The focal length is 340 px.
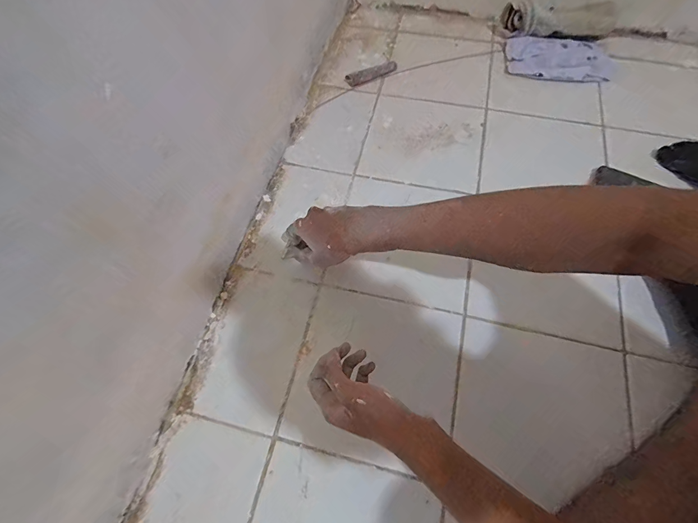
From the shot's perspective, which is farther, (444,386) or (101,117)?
(101,117)

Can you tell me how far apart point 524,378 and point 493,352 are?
4.6 cm

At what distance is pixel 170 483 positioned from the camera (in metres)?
0.386

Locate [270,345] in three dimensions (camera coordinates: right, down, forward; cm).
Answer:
(-10.3, 11.1, 44.7)

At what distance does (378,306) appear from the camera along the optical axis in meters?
0.467

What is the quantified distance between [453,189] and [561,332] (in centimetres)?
26.5

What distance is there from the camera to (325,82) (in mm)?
668

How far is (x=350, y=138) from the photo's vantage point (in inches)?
23.34

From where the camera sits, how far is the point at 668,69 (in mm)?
667

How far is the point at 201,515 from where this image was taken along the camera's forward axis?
14.83 inches

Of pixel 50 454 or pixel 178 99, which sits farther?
pixel 178 99

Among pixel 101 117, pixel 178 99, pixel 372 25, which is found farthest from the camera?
pixel 372 25

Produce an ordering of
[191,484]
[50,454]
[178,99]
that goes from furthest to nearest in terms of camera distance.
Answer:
[178,99] → [191,484] → [50,454]

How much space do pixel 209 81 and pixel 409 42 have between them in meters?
0.437

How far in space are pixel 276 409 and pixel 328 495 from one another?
0.110 metres

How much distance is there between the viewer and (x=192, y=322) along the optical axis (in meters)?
0.489

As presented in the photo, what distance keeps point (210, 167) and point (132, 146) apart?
0.108 m

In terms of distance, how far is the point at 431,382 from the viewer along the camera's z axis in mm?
430

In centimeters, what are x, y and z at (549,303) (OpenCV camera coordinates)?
(29.7, 6.3, 50.4)

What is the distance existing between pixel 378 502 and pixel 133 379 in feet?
1.047

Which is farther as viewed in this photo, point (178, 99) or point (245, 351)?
point (178, 99)

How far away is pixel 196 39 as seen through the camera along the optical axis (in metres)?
0.506

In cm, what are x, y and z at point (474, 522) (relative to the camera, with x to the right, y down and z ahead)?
(9.8, 20.3, 26.5)
